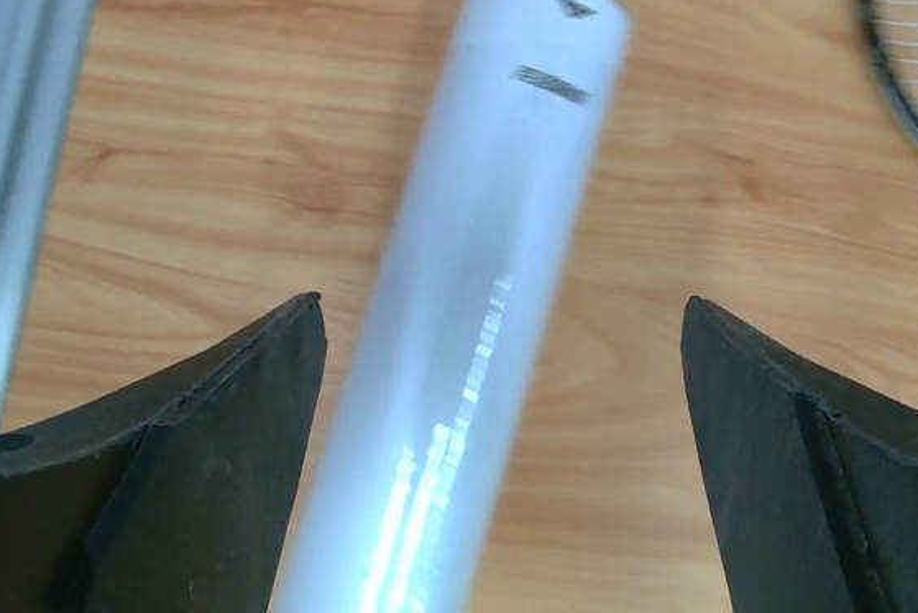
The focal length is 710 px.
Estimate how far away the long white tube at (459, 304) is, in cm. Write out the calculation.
Real span ≈ 5.9 cm
Endpoints: (379, 279), (542, 331)
Span in the image = √((542 − 379)² + (331 − 279)²) = 171 px
Distance = focal length × real span ÷ span in the image = 710 × 5.9 ÷ 171 = 24.5 cm
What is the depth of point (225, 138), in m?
0.30
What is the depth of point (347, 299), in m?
0.29
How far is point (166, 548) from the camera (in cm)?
7.9
